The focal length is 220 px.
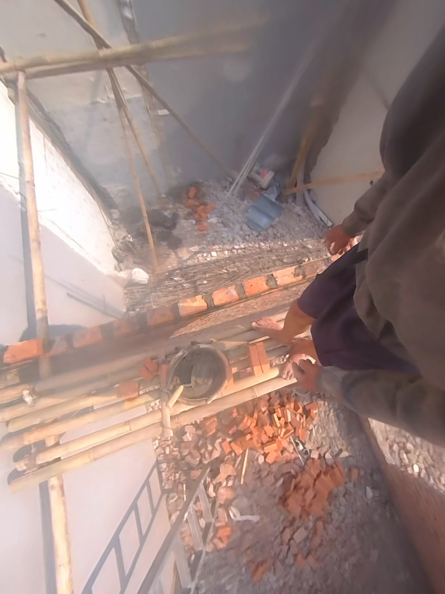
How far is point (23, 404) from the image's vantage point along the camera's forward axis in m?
1.016

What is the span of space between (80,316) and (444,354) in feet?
8.115

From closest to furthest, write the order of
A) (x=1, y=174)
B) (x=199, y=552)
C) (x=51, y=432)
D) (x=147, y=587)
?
(x=51, y=432) → (x=147, y=587) → (x=1, y=174) → (x=199, y=552)

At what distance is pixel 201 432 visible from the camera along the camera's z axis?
8.306 feet

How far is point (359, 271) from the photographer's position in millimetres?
484

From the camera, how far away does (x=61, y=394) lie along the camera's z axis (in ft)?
3.471

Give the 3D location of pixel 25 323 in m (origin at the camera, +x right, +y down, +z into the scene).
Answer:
(-1.382, 0.184, 1.520)

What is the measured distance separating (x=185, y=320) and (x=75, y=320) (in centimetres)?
138.9

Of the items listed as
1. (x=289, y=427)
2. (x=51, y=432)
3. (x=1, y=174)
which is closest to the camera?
(x=51, y=432)

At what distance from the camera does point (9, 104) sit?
153.8cm

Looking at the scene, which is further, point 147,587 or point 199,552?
point 199,552

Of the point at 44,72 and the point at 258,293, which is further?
the point at 44,72

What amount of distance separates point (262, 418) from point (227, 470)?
640mm

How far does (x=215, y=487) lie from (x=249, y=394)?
5.910 ft

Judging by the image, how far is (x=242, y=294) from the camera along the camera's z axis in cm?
121.3

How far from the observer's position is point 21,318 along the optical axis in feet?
4.902

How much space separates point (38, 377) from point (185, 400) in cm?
90.0

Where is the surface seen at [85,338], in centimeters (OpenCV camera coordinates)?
(-69.1, 21.0, 109.3)

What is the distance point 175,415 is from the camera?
1092 mm

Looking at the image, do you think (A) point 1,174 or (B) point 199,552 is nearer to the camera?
(A) point 1,174

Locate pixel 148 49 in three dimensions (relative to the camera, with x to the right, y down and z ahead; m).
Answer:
(-0.627, -2.101, 1.845)

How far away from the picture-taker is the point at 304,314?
2.601 feet

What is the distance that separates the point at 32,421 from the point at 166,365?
654mm
